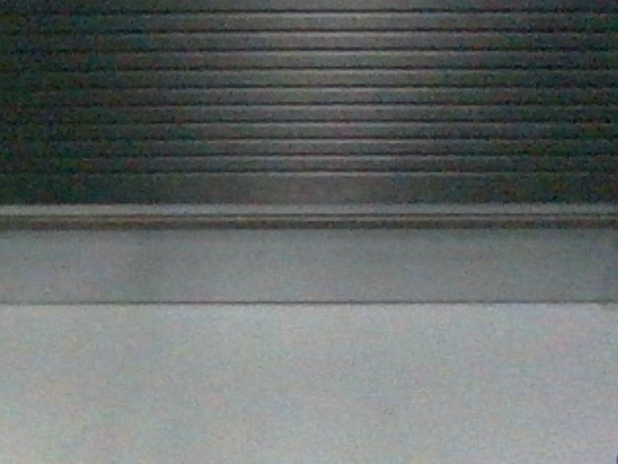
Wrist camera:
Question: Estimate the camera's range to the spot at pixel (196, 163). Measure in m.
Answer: about 1.026 m

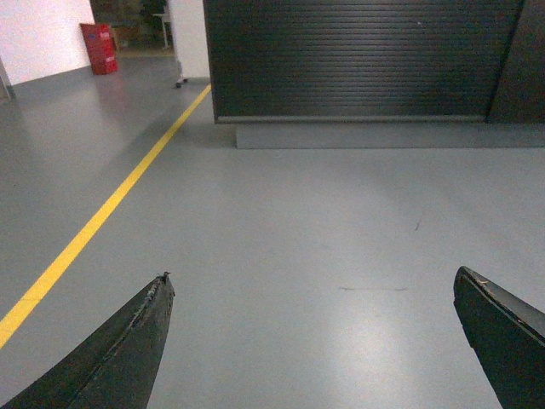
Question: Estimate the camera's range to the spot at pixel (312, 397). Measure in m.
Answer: about 0.705 m

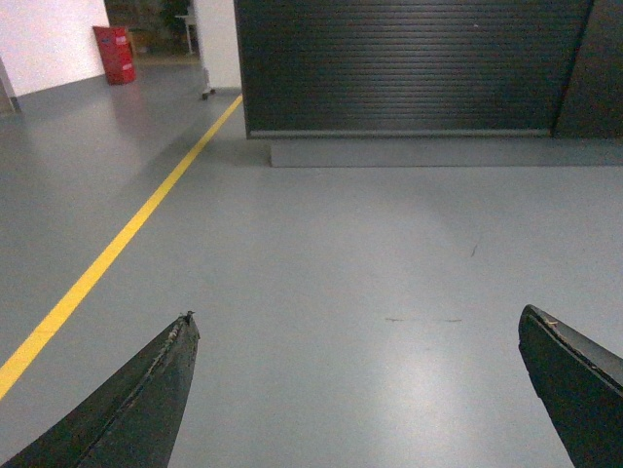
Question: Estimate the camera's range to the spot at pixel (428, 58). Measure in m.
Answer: about 1.520 m

